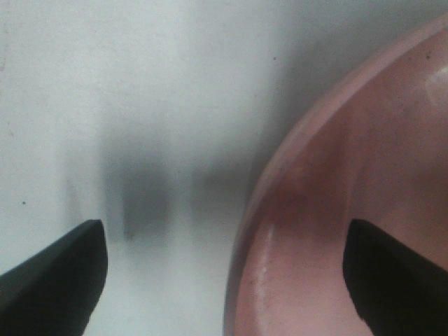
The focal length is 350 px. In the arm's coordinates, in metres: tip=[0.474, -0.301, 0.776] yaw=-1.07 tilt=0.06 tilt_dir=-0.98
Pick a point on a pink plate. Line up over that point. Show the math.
Pink plate: pixel (280, 183)
Going straight down, the gripper lands at: (221, 222)
Error right in the image ≈ 0.020 m
Error up in the image ≈ 0.020 m
Image right, in the arm's axes = (cos(yaw), sin(yaw)) = (cos(-1.07), sin(-1.07)) = (0.480, -0.877)
Image up, in the arm's axes = (-sin(yaw), cos(yaw)) = (0.877, 0.480)
Move = error right · image right + error up · image up = 0.020 · (0.480, -0.877) + 0.020 · (0.877, 0.480) = (0.027, -0.008) m
New position = tip + move = (0.474, -0.301) + (0.027, -0.008) = (0.501, -0.309) m
Distance to move = √(0.027² + (-0.008)²) = 0.028 m
Lined up before the move (within 0.02 m)? 0.028 ≥ 0.02, so no
